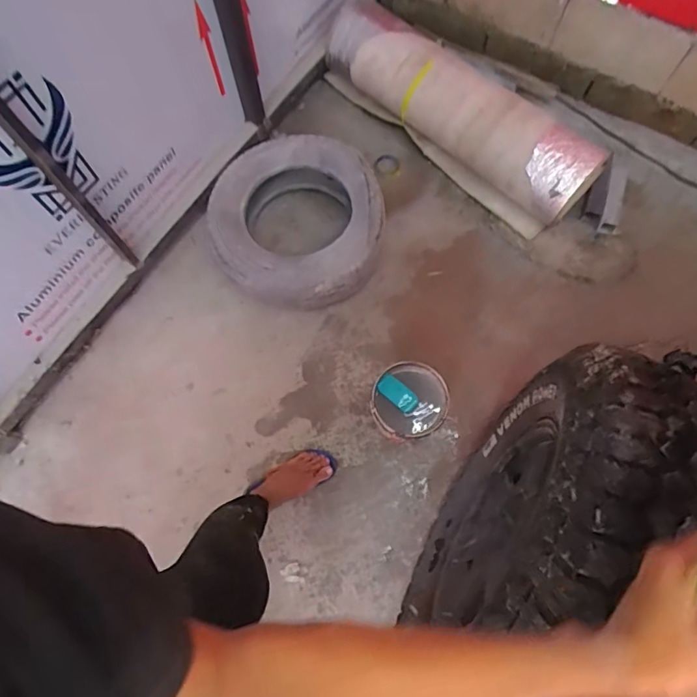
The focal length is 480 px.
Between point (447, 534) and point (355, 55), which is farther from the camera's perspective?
point (355, 55)

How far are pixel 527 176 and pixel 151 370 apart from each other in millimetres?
1364

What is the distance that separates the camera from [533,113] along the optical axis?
4.997 feet

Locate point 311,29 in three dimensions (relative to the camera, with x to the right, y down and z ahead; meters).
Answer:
(-0.134, -1.158, 1.751)

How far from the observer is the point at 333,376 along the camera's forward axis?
1.532 metres

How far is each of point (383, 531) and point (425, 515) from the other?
0.423ft

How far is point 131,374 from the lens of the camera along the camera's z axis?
60.38 inches

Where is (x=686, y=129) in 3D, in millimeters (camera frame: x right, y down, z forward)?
(1218, -786, 1734)

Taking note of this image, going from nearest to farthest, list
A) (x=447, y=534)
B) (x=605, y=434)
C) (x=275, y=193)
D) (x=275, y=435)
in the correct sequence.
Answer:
1. (x=605, y=434)
2. (x=447, y=534)
3. (x=275, y=435)
4. (x=275, y=193)

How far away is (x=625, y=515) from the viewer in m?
0.567

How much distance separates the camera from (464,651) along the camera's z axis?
1.154 feet

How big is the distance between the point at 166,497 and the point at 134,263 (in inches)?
28.43

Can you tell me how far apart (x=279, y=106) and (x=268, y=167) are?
0.288 meters

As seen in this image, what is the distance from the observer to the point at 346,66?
6.071 ft

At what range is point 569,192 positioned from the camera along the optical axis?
4.936 ft

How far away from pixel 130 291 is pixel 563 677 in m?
1.515

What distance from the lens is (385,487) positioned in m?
1.408

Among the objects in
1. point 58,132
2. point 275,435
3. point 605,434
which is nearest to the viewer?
point 605,434

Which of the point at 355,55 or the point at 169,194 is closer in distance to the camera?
the point at 169,194

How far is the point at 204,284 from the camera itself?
154.8 cm

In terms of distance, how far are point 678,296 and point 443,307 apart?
0.762 metres

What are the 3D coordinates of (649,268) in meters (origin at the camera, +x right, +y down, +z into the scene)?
(0.994, -0.266, 1.594)

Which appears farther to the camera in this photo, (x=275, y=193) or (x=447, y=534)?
(x=275, y=193)
